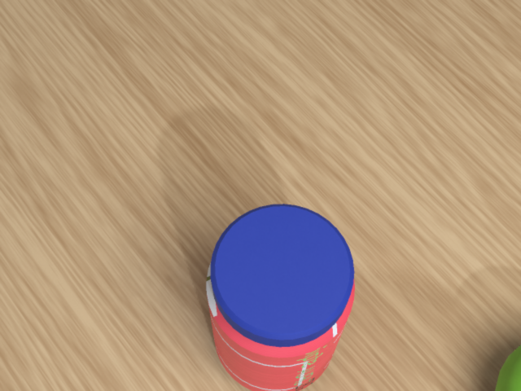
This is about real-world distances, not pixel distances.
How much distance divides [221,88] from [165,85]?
34 millimetres

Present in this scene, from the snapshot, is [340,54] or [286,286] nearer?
[286,286]

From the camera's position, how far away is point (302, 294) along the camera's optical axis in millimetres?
292

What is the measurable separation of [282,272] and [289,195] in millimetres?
134

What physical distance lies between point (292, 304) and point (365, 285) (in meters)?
0.122

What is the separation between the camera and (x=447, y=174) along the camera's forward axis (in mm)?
434

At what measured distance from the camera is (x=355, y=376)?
382 millimetres

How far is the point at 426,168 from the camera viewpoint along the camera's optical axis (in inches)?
17.14

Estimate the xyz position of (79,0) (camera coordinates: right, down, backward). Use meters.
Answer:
(-0.118, -0.127, -0.486)

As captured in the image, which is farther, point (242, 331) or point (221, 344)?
point (221, 344)

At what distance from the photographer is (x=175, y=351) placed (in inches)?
15.22

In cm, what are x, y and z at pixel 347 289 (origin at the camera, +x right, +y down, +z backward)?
(3.4, 3.7, -29.3)

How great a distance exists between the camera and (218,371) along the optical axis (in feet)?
1.255

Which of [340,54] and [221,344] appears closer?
[221,344]

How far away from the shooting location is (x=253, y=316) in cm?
28.8

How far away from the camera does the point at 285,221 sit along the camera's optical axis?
0.306 metres

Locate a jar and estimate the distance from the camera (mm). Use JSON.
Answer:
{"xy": [279, 296], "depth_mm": 292}

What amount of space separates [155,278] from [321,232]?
0.435ft
